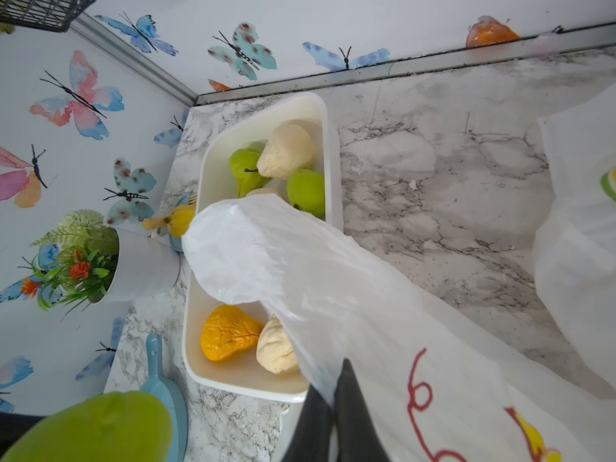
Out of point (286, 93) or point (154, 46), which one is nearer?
point (286, 93)

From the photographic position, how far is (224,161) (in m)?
0.45

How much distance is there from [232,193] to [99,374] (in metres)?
0.57

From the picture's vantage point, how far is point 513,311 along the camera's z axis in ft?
0.77

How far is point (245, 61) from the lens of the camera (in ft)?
1.66

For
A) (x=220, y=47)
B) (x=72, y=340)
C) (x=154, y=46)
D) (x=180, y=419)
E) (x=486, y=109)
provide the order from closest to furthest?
1. (x=486, y=109)
2. (x=180, y=419)
3. (x=220, y=47)
4. (x=154, y=46)
5. (x=72, y=340)

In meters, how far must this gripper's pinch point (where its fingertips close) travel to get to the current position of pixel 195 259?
0.10

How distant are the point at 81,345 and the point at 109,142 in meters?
0.43

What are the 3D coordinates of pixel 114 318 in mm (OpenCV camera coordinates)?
(-469, 200, 668)

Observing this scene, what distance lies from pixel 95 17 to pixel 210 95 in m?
0.22

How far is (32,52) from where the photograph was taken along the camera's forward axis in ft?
1.64

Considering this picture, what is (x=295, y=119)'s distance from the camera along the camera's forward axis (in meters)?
0.38

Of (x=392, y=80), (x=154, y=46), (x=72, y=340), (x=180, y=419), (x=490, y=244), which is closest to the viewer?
(x=490, y=244)

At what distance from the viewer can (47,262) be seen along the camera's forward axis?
564 mm

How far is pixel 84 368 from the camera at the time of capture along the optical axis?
63.8 cm

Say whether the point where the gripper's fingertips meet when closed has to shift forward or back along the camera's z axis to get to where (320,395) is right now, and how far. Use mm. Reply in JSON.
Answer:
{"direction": "back", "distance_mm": 20}

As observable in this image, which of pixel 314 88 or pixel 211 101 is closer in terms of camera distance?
pixel 314 88

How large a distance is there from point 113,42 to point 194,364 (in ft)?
2.01

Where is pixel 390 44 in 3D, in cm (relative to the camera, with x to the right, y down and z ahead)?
(11.9, -24.9, 36.0)

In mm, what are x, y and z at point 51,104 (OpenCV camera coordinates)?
(-487, -225, 529)

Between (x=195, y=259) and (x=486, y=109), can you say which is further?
(x=486, y=109)

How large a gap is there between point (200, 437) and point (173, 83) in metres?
0.69

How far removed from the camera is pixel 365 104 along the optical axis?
37.5 cm

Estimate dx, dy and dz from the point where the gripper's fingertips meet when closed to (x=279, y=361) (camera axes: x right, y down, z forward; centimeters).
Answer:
(-3.8, 8.6, 19.7)

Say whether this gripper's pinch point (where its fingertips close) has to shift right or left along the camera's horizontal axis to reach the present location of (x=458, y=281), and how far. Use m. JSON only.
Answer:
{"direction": "right", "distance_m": 0.153}

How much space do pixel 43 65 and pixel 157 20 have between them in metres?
0.23

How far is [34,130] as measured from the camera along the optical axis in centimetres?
51.9
